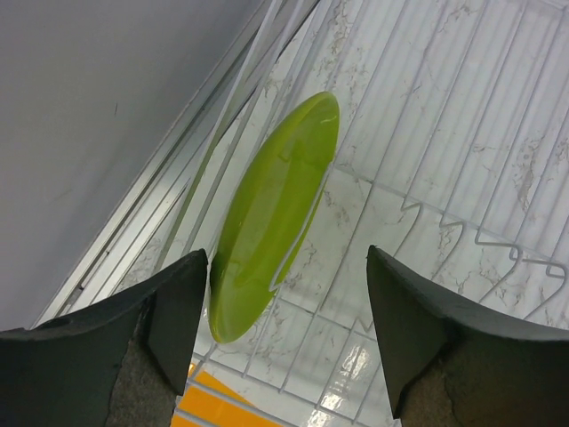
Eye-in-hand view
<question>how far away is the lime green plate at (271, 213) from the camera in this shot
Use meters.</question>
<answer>0.15 m, roughly.</answer>
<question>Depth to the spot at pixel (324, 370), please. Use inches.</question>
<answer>Maybe 11 in.</answer>
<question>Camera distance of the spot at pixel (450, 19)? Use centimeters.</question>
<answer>Its depth is about 29 cm.</answer>
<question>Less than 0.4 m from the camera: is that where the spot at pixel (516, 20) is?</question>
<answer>yes</answer>
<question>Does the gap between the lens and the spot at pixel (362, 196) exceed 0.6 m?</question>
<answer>no</answer>
